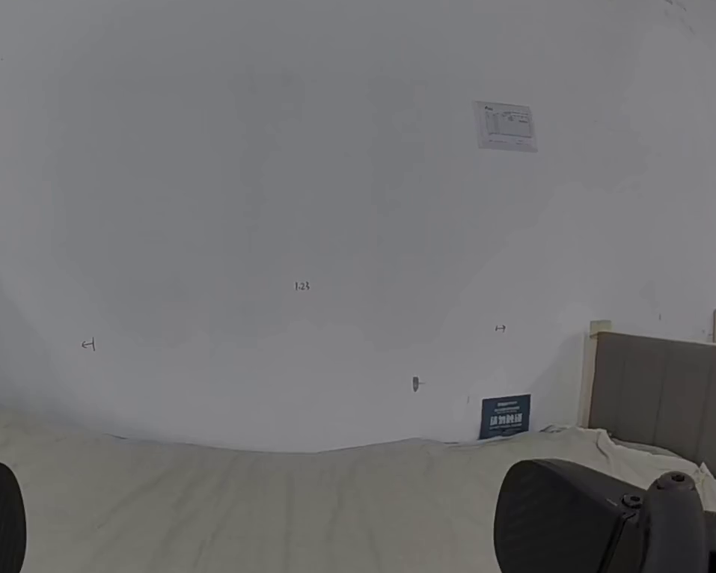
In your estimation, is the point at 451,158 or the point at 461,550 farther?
the point at 451,158

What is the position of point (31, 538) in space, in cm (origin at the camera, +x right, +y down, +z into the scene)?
(-50.4, 44.3, 47.7)

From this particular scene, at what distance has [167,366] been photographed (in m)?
1.131

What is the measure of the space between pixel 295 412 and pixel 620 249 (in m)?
1.241

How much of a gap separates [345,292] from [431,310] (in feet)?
0.867

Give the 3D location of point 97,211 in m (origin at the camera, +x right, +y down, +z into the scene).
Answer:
(-0.779, -0.224, 1.096)

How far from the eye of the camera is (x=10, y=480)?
67 millimetres

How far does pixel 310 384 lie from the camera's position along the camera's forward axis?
1.198 metres

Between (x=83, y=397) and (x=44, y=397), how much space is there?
5.89 inches

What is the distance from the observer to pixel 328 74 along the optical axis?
3.981 ft

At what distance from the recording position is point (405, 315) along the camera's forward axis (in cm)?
124.7

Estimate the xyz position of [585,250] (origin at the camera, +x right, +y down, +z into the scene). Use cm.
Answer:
(79.0, -10.6, 135.1)

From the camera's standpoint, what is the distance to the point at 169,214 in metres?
1.135

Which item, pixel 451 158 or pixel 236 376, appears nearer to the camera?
pixel 236 376

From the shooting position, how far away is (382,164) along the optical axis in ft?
4.064

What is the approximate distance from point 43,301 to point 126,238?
353mm

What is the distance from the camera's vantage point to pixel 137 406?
3.651 feet

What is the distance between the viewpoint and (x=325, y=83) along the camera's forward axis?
3.975 feet

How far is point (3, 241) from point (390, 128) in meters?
1.316

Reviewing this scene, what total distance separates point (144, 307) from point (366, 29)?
1.135m
